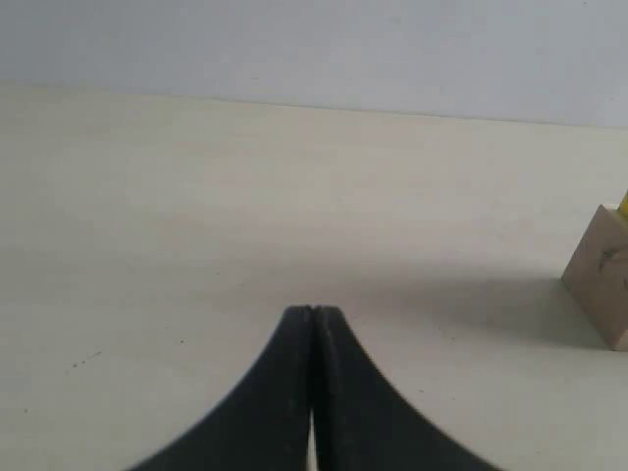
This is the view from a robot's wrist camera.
The surface at (104, 207) is it farther from camera than the surface at (90, 454)? Yes or no? -> yes
Give me the direct distance from the surface at (40, 378) to the surface at (566, 81). Report lengths in inches. -> 27.1
The surface at (40, 378) is how far from the camera (inches)? -> 11.6
